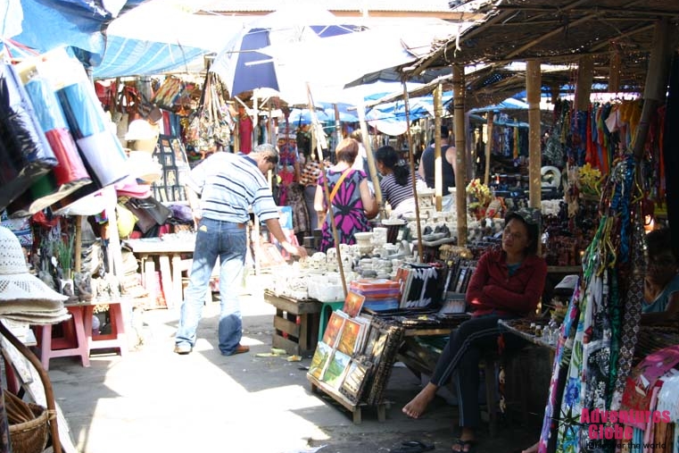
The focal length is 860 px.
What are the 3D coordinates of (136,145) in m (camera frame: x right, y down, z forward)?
(-2.37, -0.94, 9.96)

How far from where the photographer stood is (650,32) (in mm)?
5641

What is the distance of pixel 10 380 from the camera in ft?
15.9

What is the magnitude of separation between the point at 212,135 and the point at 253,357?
4.78 meters

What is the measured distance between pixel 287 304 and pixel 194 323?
0.99 meters

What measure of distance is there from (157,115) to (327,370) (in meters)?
5.56

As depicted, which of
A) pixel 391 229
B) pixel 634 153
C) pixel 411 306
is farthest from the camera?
pixel 391 229

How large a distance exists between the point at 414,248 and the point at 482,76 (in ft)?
8.23

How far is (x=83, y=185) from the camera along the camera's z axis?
144 inches

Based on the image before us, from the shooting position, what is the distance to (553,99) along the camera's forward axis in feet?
35.7

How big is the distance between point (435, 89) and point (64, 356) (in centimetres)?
576

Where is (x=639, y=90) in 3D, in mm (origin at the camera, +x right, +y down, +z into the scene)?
(2919, -1320, 8360)

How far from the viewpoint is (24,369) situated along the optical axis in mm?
4725

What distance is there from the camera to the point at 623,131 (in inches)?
206

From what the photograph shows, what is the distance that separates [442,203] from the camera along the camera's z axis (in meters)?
10.4

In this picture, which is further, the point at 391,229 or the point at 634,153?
the point at 391,229

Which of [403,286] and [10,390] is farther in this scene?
[403,286]

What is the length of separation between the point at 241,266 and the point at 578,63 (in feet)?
12.0

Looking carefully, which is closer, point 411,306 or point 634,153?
point 634,153

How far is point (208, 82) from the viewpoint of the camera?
11519 millimetres

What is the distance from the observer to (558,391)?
406 cm

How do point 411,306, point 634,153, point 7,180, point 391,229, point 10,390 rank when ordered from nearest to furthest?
point 7,180 < point 634,153 < point 10,390 < point 411,306 < point 391,229

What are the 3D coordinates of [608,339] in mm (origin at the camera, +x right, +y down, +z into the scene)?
(1208, 508, 3846)
